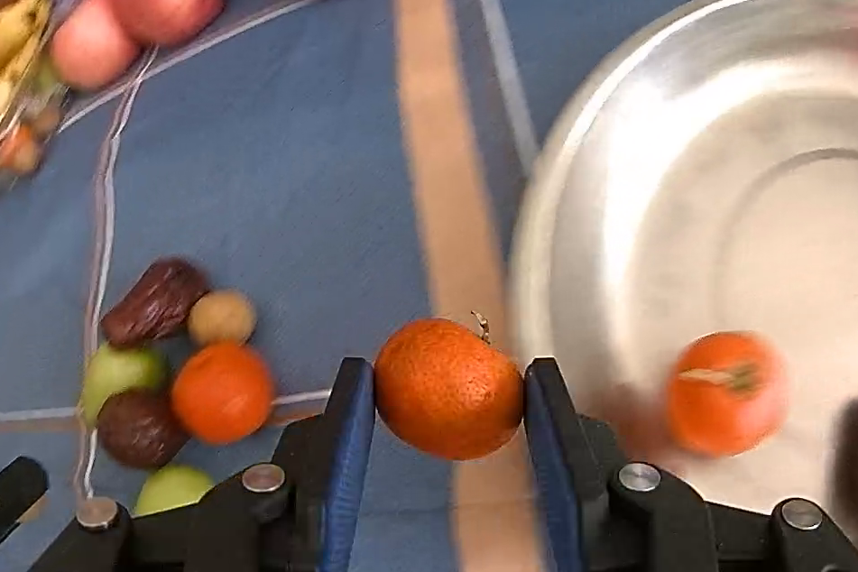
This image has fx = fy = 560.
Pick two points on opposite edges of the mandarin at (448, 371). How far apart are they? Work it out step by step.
Actual size ~ 3.2 cm
Opposite edges: (448, 319), (448, 460)
Size in pixels = 460 - 319 = 141 px
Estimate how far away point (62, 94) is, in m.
0.348
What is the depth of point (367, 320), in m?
0.204
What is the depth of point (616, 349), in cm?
16.7
